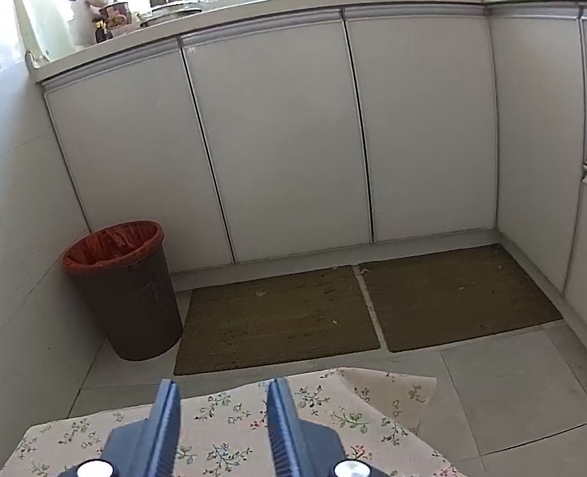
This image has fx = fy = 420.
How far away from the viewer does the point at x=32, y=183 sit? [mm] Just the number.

860

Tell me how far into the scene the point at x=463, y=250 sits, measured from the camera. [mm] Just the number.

1251

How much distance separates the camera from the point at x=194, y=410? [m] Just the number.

0.475

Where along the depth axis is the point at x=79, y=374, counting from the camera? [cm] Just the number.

92.1

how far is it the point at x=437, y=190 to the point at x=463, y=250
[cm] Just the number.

24.1

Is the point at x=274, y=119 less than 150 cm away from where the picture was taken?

Yep

